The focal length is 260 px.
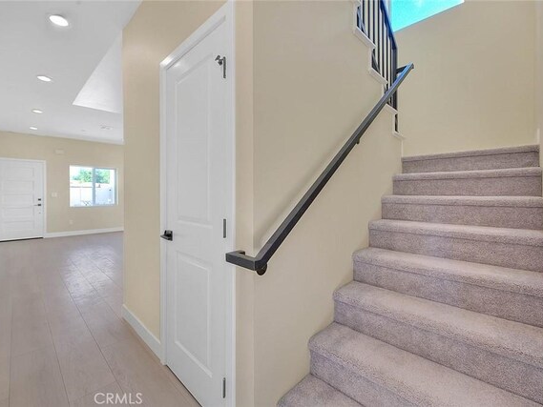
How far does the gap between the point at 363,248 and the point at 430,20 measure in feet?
10.8

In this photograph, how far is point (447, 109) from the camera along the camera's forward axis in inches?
129

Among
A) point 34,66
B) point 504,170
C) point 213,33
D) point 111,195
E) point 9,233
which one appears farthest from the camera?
point 111,195

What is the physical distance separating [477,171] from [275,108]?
174 centimetres

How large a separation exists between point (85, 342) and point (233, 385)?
1.55 meters

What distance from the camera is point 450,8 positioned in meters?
3.24

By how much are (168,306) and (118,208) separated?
755 cm

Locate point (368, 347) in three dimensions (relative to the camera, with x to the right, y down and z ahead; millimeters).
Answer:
(505, 749, 1385)

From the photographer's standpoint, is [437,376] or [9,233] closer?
[437,376]

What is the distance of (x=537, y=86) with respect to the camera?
223 centimetres

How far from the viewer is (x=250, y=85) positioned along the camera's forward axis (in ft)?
3.84

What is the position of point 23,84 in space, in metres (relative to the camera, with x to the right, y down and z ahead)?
(-3.53, -1.70, 3.69)

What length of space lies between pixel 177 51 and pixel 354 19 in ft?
3.96

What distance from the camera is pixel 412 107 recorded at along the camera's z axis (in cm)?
354

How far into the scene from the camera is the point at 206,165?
1.46m

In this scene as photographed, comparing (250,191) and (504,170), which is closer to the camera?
(250,191)

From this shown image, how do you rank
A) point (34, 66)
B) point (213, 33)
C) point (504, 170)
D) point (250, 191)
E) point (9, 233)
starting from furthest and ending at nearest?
point (9, 233) → point (34, 66) → point (504, 170) → point (213, 33) → point (250, 191)

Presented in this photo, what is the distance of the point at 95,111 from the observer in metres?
5.00

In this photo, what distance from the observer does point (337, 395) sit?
131 cm

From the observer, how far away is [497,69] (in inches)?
116

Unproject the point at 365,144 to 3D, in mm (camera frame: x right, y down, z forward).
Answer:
(696, -442, 1986)

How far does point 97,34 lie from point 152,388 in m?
3.12

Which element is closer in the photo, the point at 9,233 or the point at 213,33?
the point at 213,33
